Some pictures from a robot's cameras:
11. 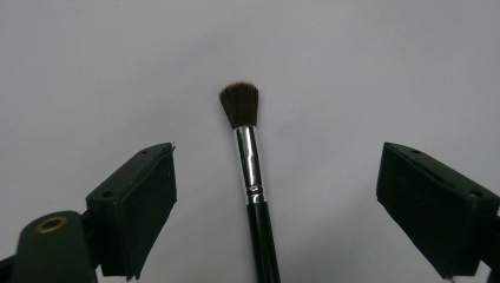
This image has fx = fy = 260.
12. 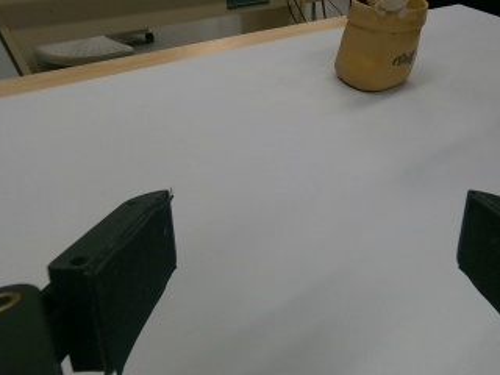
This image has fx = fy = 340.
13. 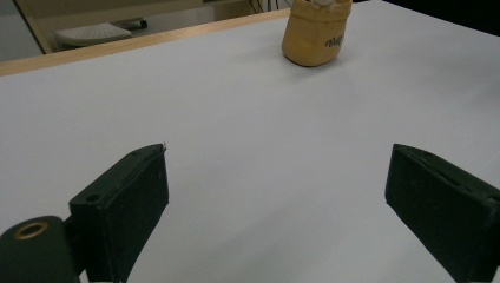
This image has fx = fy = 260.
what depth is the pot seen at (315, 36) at 31.8 centimetres
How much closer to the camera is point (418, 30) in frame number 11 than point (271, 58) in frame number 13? 17.6 centimetres
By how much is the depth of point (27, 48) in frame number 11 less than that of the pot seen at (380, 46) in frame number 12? 11.3 centimetres
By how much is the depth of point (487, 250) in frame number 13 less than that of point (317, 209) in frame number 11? 8.7 centimetres
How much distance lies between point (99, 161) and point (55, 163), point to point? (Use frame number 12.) 3.2 centimetres
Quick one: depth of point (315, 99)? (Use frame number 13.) 29.3 centimetres
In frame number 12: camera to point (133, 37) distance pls 210.0 centimetres
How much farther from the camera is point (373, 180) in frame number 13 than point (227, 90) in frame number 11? 4.8 centimetres
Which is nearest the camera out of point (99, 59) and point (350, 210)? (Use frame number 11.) Point (350, 210)
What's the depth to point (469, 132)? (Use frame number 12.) 28.5 centimetres
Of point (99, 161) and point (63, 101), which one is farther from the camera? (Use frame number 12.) Point (63, 101)
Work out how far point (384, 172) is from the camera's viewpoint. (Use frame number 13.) 21.6 centimetres
